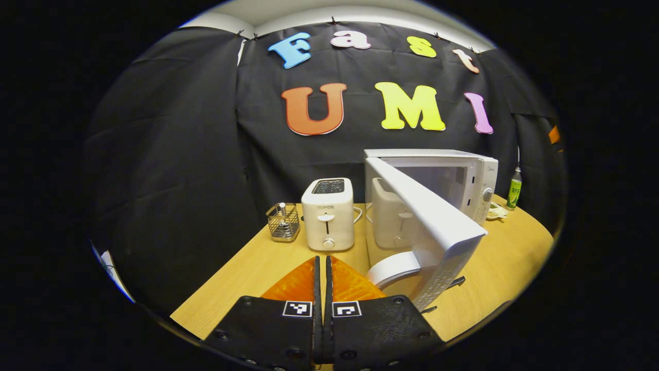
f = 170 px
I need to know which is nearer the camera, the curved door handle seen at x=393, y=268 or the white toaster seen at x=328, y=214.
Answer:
curved door handle
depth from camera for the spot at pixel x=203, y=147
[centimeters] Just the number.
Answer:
51.6
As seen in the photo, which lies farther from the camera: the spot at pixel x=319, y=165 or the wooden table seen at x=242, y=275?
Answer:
spot at pixel x=319, y=165
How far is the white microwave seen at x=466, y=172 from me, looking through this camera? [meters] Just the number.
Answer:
0.332
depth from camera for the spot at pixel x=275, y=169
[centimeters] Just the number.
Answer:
73.0
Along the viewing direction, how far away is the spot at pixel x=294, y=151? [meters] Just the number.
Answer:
0.705
